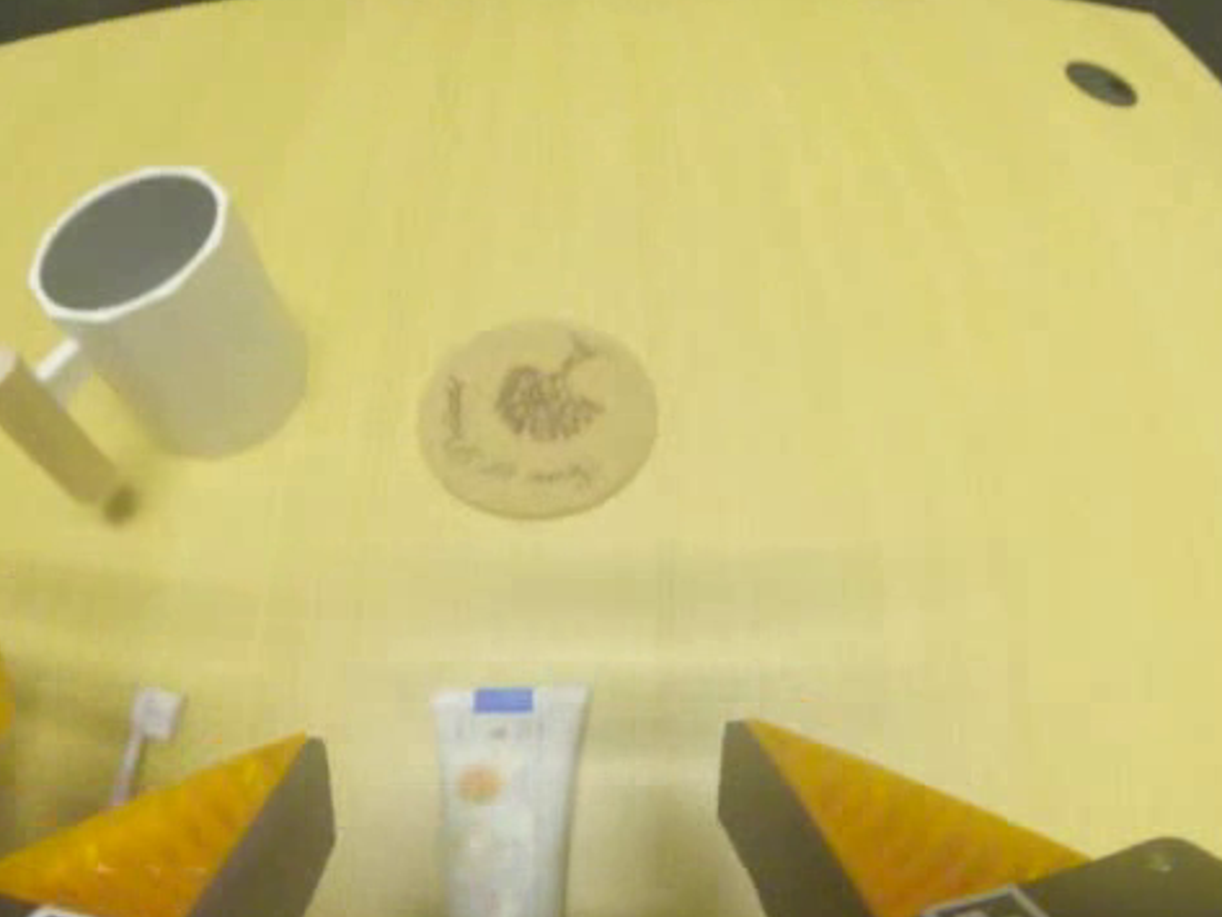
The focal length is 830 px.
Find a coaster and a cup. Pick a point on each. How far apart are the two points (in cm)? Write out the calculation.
Coaster: pixel (541, 419), depth ≈ 32.4 cm
Cup: pixel (114, 269), depth ≈ 29.6 cm
Gap in the image plane ≈ 18.0 cm
Depth gap = 32.4 - 29.6 = 2.8 cm
Straight-line distance = √(gap in the image plane² + depth gap²) = √(18.0² + 2.8²) = 18.2 cm
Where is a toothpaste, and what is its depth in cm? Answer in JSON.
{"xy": [505, 721], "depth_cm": 25.2}
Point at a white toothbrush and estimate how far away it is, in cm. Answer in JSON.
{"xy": [151, 696], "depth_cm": 26.8}
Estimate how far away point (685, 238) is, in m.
0.377
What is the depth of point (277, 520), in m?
0.314
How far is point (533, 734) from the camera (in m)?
0.247
